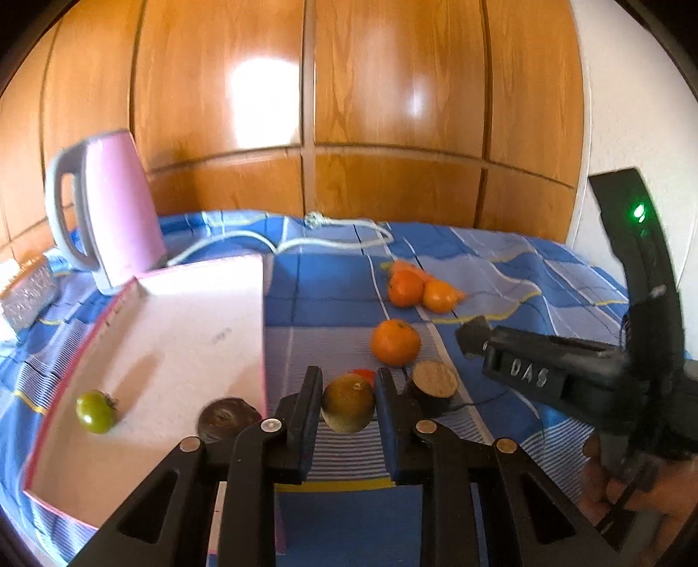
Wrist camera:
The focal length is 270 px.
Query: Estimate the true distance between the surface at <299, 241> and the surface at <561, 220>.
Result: Approximately 74.4 cm
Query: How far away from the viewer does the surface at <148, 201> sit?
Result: Approximately 30.5 cm
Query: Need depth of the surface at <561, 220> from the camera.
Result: Approximately 57.1 cm
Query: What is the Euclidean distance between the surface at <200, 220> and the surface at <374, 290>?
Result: Approximately 37.9 cm
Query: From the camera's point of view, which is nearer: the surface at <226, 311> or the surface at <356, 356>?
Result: The surface at <356, 356>
